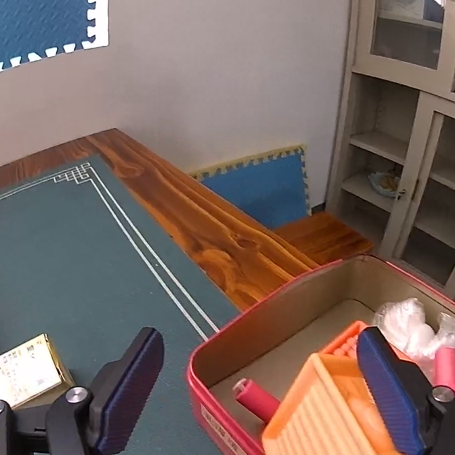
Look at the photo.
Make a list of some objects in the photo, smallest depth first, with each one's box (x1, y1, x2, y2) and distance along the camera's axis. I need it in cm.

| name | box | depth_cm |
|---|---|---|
| pink cylinder | [233, 378, 280, 423] | 15.7 |
| clear plastic bag | [373, 298, 434, 358] | 20.4 |
| blue foam mat | [197, 147, 310, 229] | 115.7 |

